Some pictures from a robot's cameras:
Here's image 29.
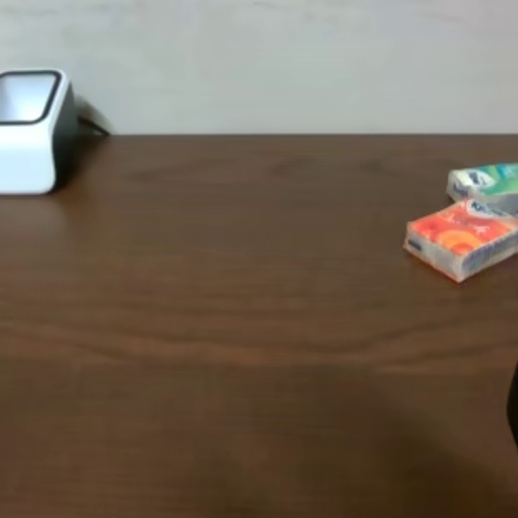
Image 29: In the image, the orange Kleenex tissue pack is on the right.
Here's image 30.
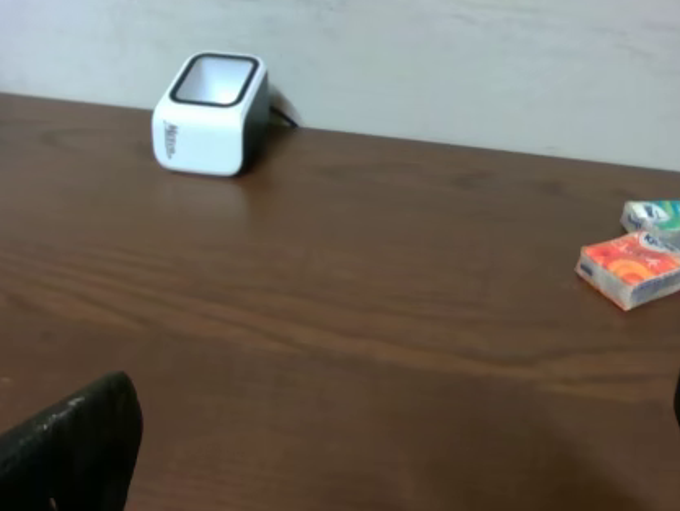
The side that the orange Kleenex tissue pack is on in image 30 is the right.
